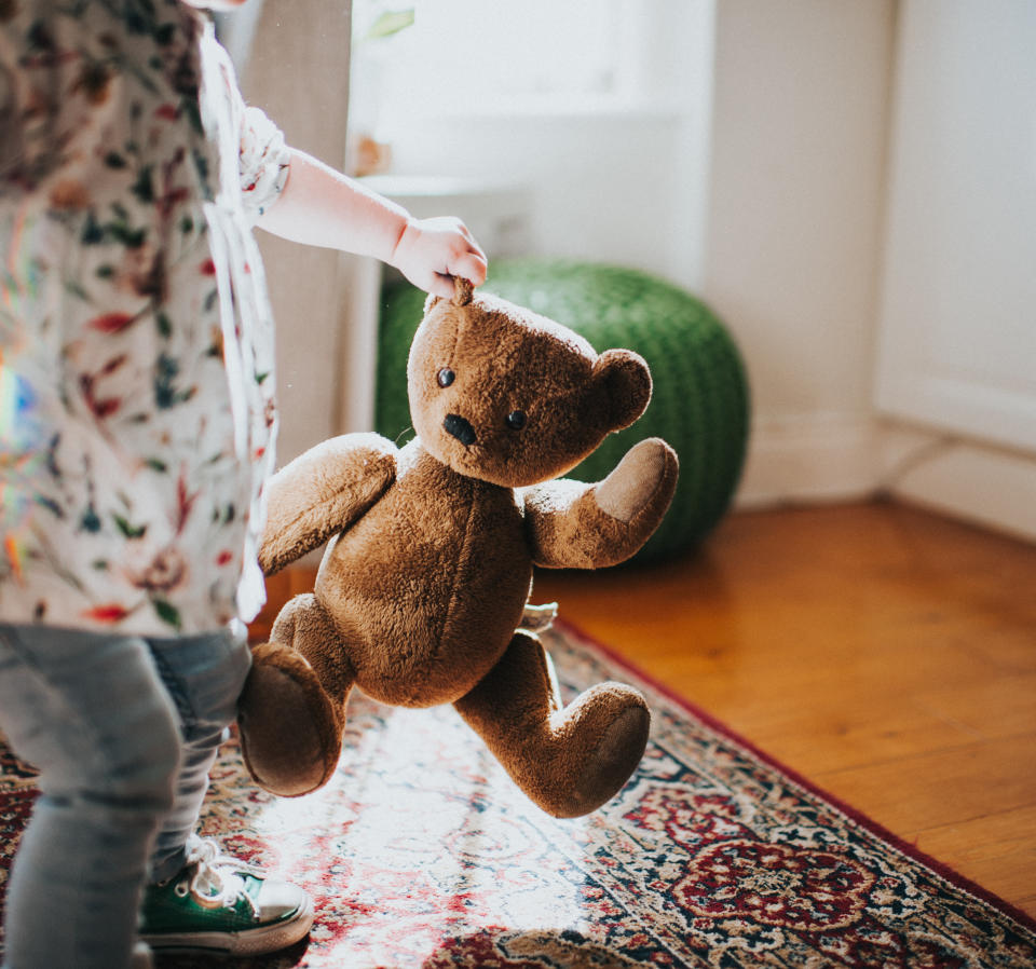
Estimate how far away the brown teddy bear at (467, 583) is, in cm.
77.3
